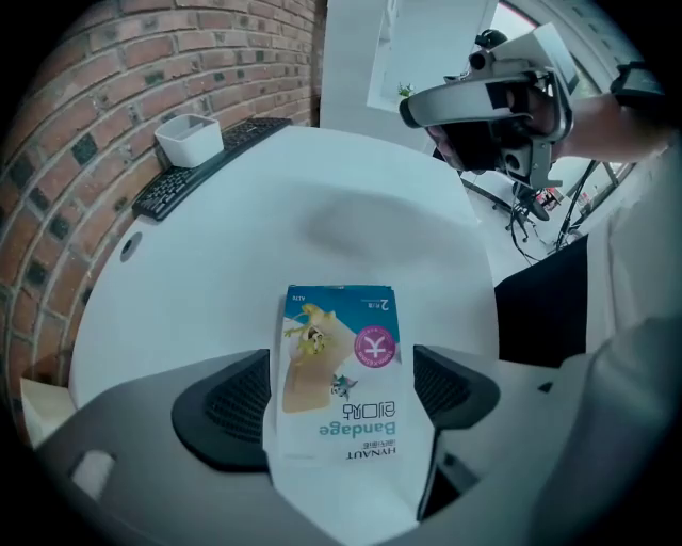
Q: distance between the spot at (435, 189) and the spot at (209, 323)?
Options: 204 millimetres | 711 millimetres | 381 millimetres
381 millimetres

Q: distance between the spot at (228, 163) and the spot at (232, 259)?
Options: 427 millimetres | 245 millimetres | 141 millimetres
245 millimetres

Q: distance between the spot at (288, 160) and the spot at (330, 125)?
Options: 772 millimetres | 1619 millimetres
772 millimetres

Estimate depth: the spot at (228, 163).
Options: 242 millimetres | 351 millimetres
242 millimetres

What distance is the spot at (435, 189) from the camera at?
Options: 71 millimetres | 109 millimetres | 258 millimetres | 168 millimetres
258 millimetres

